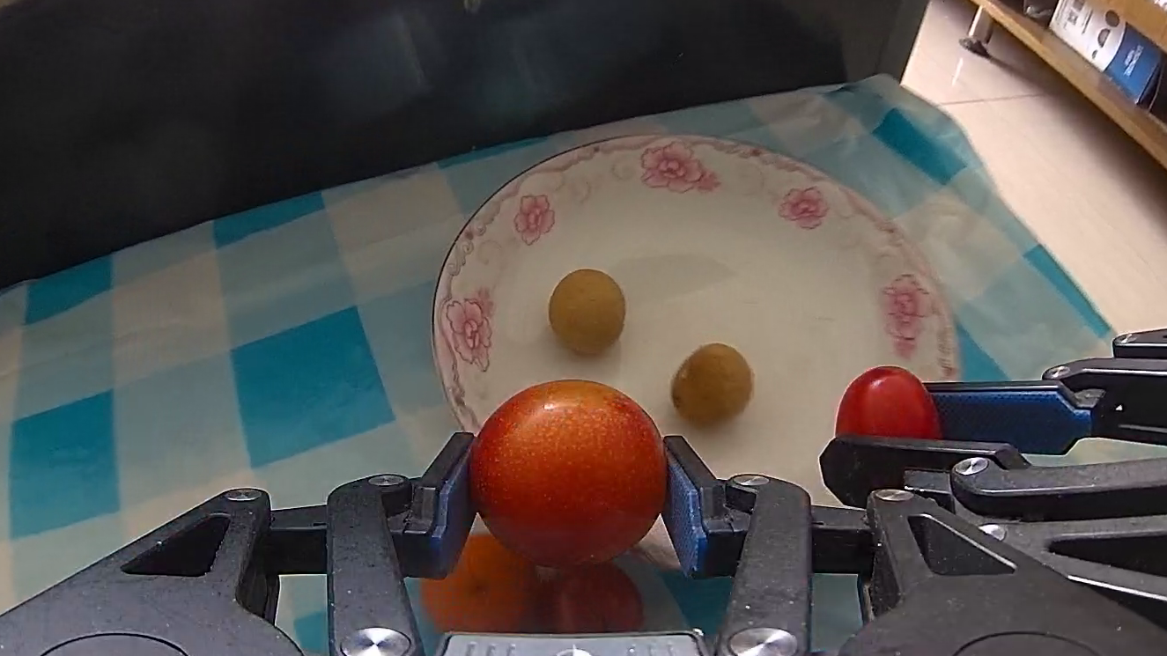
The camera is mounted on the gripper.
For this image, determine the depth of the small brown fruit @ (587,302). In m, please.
0.213 meters
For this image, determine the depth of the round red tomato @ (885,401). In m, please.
0.146 meters
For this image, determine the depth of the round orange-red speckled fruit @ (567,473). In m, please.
0.118 meters
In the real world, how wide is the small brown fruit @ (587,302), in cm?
2.5 centimeters
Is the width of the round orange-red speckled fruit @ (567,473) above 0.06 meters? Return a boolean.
false
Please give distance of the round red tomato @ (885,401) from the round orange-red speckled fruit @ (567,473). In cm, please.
8.2 centimeters
